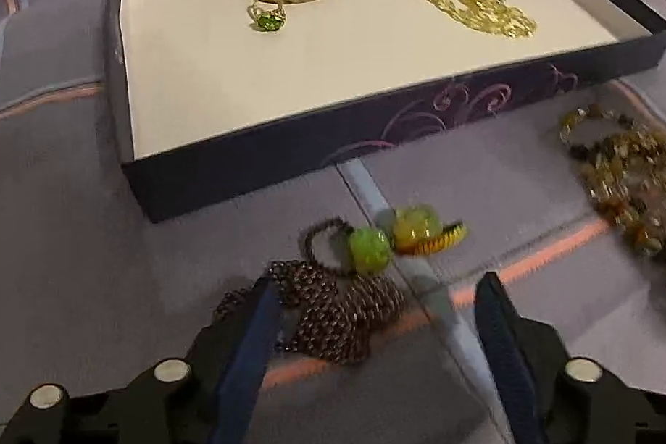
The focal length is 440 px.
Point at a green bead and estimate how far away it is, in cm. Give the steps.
Location: (370, 249)
Opposite edges: (365, 227), (376, 272)
Apparent size = sqrt((376 - 365)^2 + (272 - 227)^2) = 46 px
Physical size ≈ 1.5 cm
Distance = focal length * physical size / apparent size = 440 * 1.5 / 46 = 14.3 cm
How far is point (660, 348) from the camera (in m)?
0.127
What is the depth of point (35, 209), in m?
0.136
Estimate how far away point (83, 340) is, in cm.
11.1
